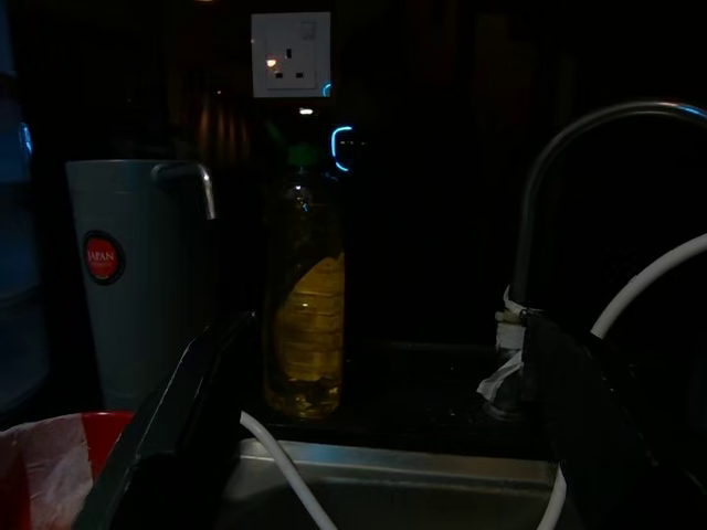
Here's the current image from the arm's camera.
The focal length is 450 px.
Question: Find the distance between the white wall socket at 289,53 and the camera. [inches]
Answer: 18.2 inches

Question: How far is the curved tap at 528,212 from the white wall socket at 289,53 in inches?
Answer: 11.3 inches

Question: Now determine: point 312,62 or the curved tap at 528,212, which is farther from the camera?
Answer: Point 312,62

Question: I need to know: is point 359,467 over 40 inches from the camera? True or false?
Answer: False

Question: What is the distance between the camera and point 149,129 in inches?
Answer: 19.3 inches

